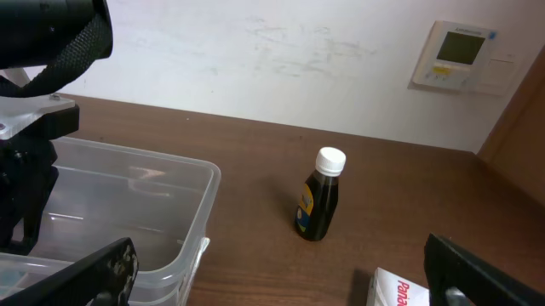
Is the container located at x=134, y=194 beyond where the jaws end up after a 36 centimetres advance along their pointing direction? No.
Is the white cap within 4.2 centimetres of the gripper's line of approach? No.
gripper to the container located at x=134, y=194: go left or go right? The container located at x=134, y=194? left.
Does the end effector have to travel left to line up with the dark bottle? No.
how far in front of the tool tip is the white cap, along the approach
Answer in centimeters. Roughly 19.4 centimetres.
